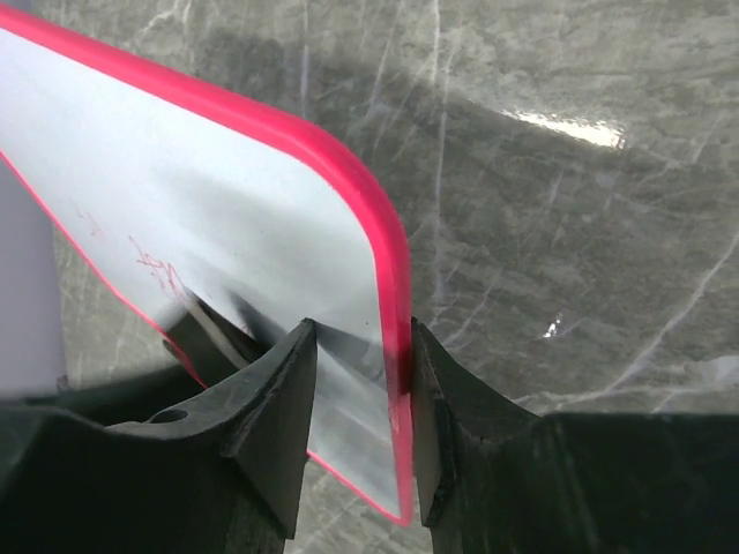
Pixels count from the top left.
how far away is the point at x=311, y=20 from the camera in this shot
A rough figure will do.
29 cm
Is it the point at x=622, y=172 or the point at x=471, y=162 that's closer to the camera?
the point at x=622, y=172
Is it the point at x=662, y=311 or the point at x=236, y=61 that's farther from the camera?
the point at x=236, y=61
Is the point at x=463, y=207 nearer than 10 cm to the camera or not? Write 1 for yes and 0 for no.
0
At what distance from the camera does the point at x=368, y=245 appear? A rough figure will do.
11 cm
